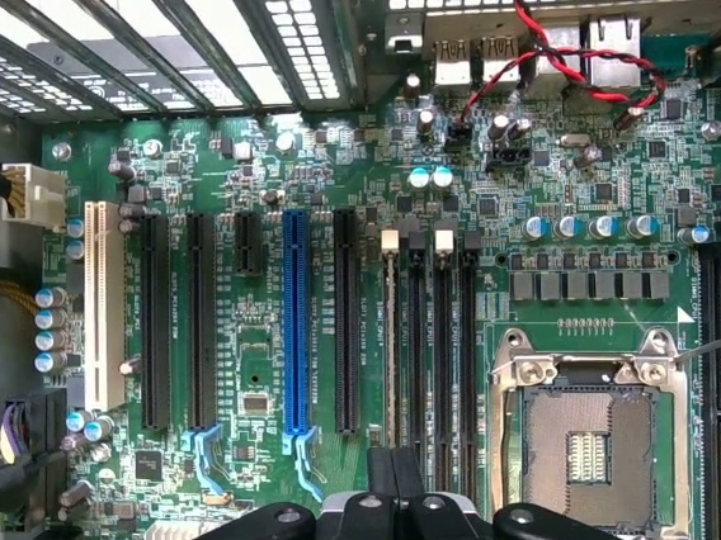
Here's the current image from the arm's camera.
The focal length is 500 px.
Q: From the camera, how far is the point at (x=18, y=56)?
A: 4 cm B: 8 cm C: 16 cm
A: C
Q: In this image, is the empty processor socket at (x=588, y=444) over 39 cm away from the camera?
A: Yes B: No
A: B
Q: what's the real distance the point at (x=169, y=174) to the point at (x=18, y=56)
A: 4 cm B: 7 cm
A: B
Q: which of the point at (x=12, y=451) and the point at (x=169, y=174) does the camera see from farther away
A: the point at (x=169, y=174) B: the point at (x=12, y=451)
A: A
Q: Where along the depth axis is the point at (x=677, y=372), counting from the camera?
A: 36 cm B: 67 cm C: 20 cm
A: C
